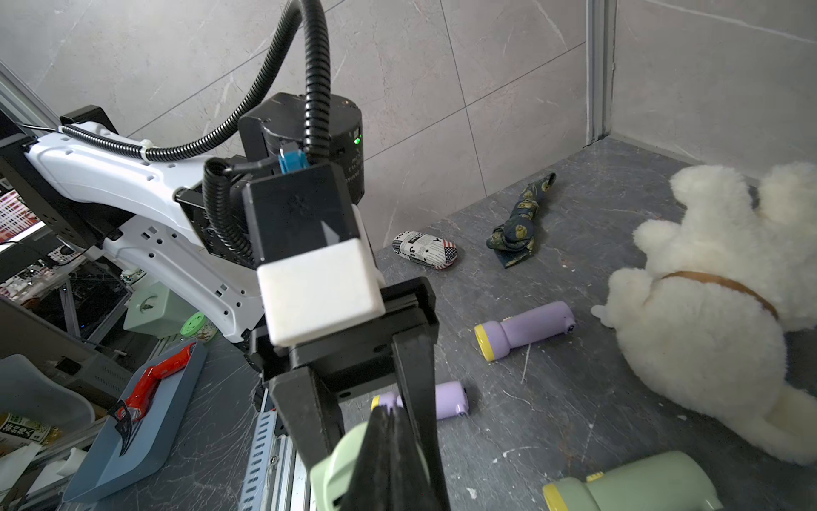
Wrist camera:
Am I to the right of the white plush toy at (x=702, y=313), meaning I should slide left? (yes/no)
No.
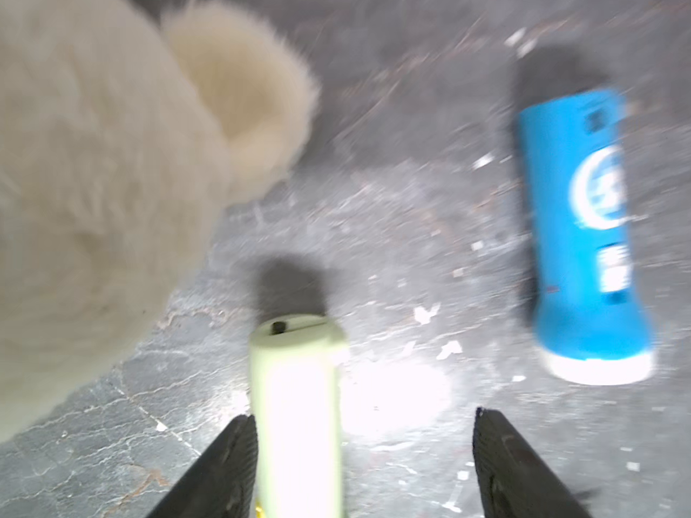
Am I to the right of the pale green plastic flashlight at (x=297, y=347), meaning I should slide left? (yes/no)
Yes.
